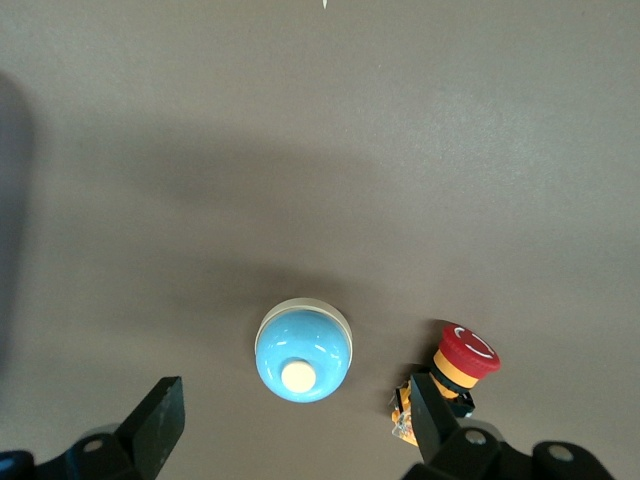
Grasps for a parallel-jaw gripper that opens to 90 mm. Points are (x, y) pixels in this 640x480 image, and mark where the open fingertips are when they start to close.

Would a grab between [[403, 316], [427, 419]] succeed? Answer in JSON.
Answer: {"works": false, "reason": "slips"}

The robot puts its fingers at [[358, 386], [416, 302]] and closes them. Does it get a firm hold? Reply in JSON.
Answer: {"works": false, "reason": "misses"}

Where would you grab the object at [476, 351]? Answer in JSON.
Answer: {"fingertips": [[409, 349], [506, 359]]}

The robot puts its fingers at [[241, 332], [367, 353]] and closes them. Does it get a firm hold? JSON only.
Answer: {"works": true}

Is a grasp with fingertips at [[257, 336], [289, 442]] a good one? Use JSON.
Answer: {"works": false, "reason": "finger_hits_object"}

